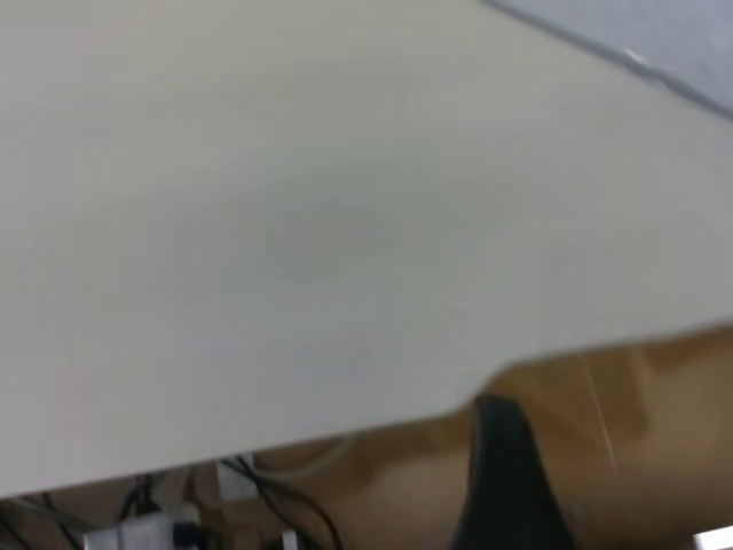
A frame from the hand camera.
Input: What depth does the camera see the point at (301,130) at?
(A) 54 in
(B) 18 in
(C) 11 in
(D) 32 in
Output: (B)
Input: The point at (293,220) and the point at (515,167): distance?
(A) 2 in
(B) 6 in
(C) 3 in
Output: (B)
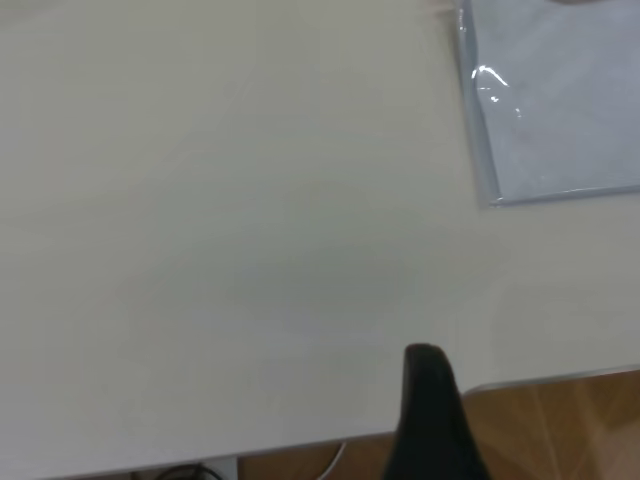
Input: What depth does the camera see the point at (454,238) at?
(A) 11 in
(B) 61 in
(C) 34 in
(D) 19 in
Output: (D)
Input: The point at (351,196) and the point at (156,182): distance?
(A) 13 in
(B) 6 in
(C) 26 in
(D) 3 in
Output: (B)
